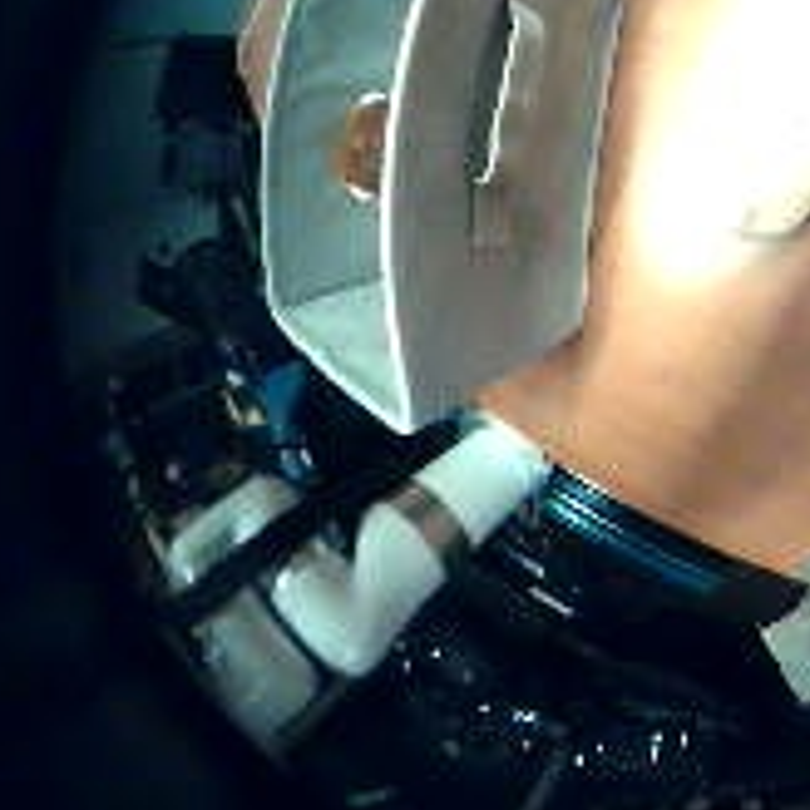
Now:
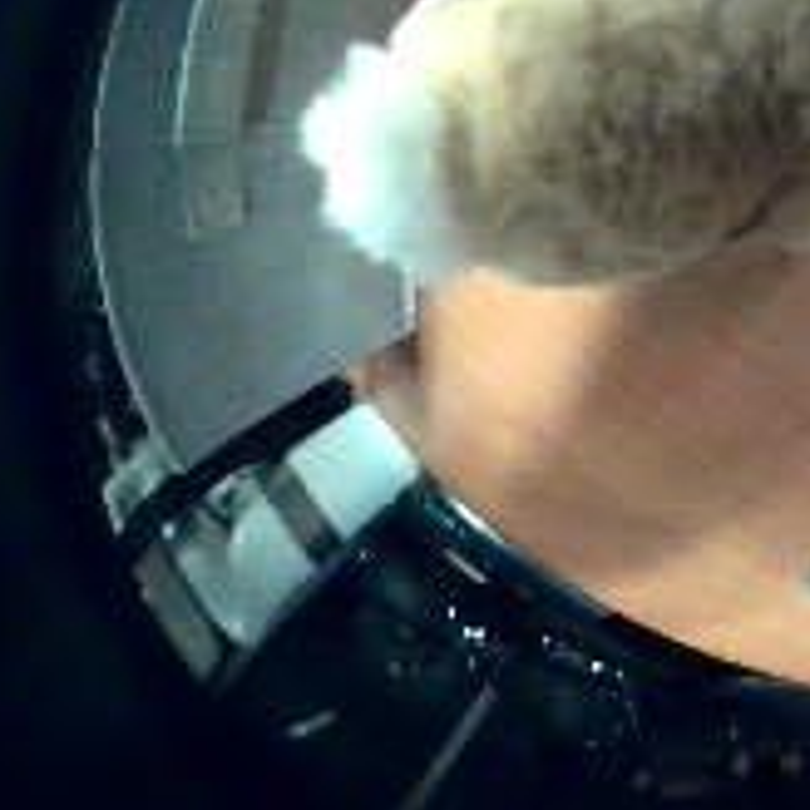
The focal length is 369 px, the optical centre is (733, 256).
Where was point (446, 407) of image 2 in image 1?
[605, 383]
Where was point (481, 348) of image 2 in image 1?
[647, 323]
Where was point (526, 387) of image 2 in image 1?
[681, 342]
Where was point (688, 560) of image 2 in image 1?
[794, 456]
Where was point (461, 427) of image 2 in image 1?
[617, 396]
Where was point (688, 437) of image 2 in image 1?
[790, 346]
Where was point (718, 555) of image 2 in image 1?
out of view
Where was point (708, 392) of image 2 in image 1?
[800, 313]
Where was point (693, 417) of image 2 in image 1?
[792, 331]
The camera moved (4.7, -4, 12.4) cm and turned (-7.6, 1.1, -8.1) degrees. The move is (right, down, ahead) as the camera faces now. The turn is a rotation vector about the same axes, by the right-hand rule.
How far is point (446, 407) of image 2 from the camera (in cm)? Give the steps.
In image 1: (605, 383)
Lens distortion: too large to triangulate
Estimated depth ≈ 17.7 cm
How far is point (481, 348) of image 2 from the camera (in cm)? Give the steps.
In image 1: (647, 323)
Lens distortion: too large to triangulate
Estimated depth ≈ 15.5 cm
